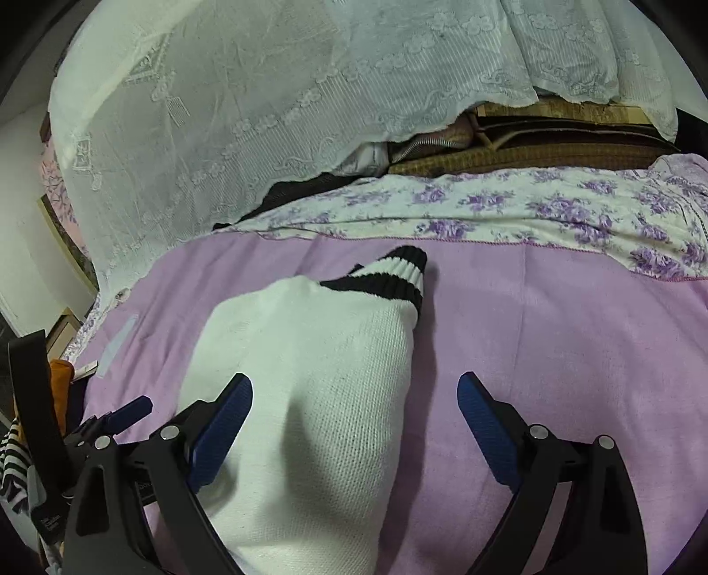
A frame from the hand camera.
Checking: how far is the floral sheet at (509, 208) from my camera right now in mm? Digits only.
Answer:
241
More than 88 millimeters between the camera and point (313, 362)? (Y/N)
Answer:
Y.
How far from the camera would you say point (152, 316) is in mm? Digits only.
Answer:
396
